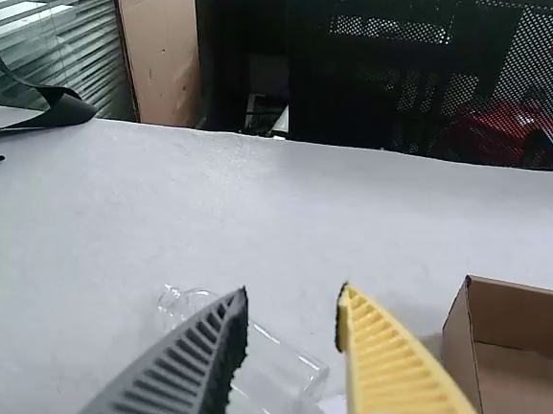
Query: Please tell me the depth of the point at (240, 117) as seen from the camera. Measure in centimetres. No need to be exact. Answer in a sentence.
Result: It's roughly 174 centimeters from the lens.
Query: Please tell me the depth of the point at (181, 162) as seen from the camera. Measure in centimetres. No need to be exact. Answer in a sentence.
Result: It's roughly 43 centimeters from the lens.
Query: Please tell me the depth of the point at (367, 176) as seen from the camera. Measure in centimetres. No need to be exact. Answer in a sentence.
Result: It's roughly 43 centimeters from the lens.
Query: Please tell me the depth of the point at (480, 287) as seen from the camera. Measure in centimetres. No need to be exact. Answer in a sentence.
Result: It's roughly 25 centimeters from the lens.
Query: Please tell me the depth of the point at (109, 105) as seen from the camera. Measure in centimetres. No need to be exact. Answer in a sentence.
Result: It's roughly 90 centimeters from the lens.
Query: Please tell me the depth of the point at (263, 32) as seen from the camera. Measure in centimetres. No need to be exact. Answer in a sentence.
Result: It's roughly 149 centimeters from the lens.
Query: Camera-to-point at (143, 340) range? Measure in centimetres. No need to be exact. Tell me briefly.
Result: Maybe 26 centimeters.
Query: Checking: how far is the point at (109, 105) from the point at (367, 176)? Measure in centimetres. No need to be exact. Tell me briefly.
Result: Best guess: 67 centimeters.
